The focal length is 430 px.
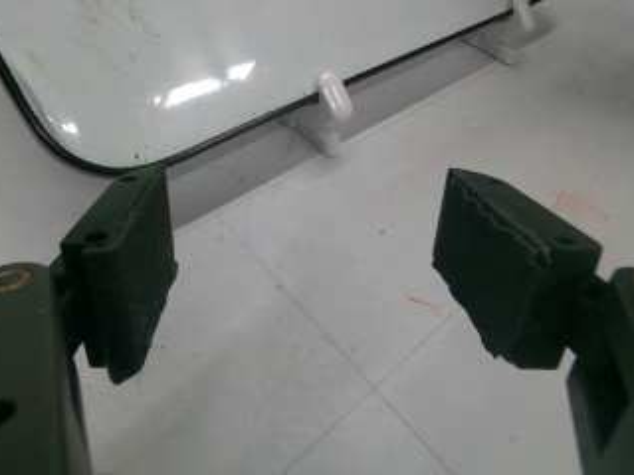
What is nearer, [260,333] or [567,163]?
[260,333]

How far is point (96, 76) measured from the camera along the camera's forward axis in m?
0.138

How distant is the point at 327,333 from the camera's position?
15.6cm

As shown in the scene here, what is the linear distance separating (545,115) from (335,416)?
9.08 inches

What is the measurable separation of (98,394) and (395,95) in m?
0.217

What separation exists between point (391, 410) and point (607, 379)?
8.4cm

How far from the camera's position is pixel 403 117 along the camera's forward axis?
24.5 cm

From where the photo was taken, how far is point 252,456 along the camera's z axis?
0.126m

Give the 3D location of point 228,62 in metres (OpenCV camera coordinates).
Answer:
(-0.035, -0.069, 0.166)

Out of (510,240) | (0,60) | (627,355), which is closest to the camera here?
(627,355)

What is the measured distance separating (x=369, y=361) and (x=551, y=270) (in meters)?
0.087

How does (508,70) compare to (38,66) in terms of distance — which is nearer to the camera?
(38,66)

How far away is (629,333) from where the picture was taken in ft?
0.216

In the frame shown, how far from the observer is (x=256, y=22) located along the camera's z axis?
17.4cm

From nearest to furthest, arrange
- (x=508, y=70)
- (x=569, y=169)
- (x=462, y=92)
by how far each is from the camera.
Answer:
(x=569, y=169) < (x=462, y=92) < (x=508, y=70)

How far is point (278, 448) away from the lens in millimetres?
129

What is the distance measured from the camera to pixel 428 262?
0.186 metres

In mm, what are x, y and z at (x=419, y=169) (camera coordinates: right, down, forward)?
(50, -34, 220)

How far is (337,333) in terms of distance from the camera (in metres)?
0.157

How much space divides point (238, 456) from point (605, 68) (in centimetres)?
35.9

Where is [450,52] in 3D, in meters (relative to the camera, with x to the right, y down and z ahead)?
(0.090, -0.126, 0.300)

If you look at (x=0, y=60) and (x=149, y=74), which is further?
(x=149, y=74)

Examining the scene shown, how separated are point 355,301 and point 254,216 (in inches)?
2.18
